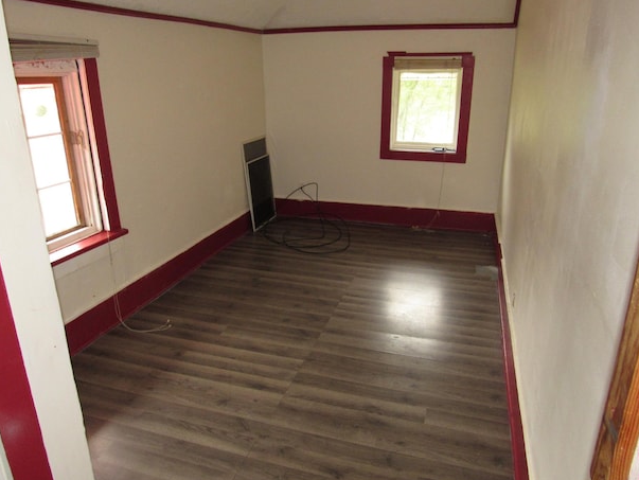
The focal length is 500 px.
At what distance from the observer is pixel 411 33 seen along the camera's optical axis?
497cm

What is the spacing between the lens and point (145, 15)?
356 centimetres

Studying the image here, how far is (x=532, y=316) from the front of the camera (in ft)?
7.72

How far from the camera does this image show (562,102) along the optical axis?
2035 mm

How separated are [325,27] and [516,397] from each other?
4107 mm

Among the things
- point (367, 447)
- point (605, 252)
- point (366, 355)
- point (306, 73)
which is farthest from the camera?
point (306, 73)

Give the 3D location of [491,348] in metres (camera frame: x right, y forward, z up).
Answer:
(1.09, 3.19, -0.69)

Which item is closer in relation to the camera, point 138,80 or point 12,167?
point 12,167

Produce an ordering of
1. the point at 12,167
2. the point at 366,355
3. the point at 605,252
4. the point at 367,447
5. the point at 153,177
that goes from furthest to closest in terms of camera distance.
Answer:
1. the point at 153,177
2. the point at 366,355
3. the point at 367,447
4. the point at 605,252
5. the point at 12,167

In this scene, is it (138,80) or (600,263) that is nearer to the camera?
(600,263)

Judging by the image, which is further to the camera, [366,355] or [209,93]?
[209,93]

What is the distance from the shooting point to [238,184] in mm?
5209

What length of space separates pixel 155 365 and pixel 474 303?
7.54 ft

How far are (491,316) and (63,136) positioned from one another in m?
3.14

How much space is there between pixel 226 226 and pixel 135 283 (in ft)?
4.68

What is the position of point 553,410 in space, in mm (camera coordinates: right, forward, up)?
(814, 1743, -593)

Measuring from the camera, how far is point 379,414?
8.52 ft

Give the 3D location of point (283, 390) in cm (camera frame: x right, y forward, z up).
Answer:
(-20, 281, -84)

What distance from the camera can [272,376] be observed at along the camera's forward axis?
2.93m

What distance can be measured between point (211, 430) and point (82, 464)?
1.20 m

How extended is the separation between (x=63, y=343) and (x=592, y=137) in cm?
158

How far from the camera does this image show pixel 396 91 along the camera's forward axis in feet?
17.1

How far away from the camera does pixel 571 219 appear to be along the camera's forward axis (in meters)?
1.67
